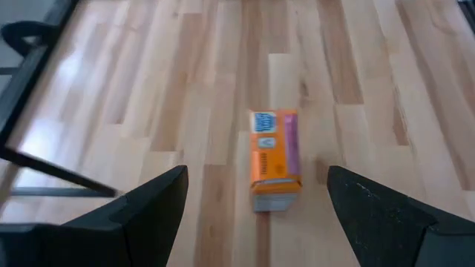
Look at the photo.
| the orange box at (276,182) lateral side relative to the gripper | Right. |
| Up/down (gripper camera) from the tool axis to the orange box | Down. |
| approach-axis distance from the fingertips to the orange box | 2.5 in. |
